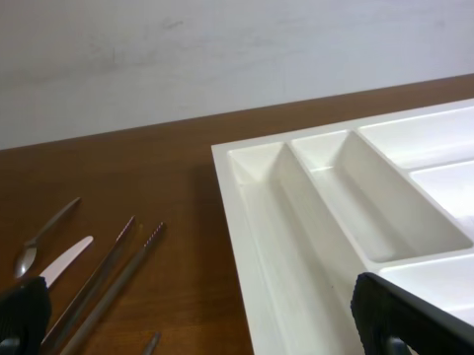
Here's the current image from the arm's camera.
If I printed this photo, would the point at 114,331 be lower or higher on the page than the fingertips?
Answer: lower
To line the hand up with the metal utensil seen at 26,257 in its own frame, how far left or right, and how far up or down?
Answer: left by 199 mm / down by 165 mm
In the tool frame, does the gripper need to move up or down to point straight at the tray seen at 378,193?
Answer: down
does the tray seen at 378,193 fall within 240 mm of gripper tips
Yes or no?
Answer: no
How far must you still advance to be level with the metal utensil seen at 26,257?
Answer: approx. 210 mm
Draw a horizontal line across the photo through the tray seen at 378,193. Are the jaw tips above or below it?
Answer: below
